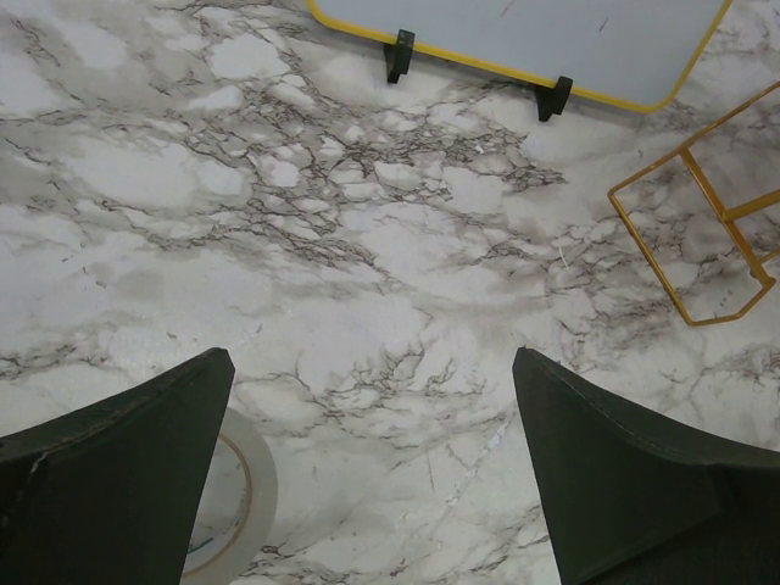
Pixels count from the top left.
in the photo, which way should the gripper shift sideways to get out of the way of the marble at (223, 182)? right
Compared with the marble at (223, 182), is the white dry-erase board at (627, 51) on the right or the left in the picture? right
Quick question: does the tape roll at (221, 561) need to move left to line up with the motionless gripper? no
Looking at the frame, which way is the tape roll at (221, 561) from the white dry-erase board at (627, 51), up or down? down
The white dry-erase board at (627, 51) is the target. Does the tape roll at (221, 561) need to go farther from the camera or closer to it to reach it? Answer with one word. farther
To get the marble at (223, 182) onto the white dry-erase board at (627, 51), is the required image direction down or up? up
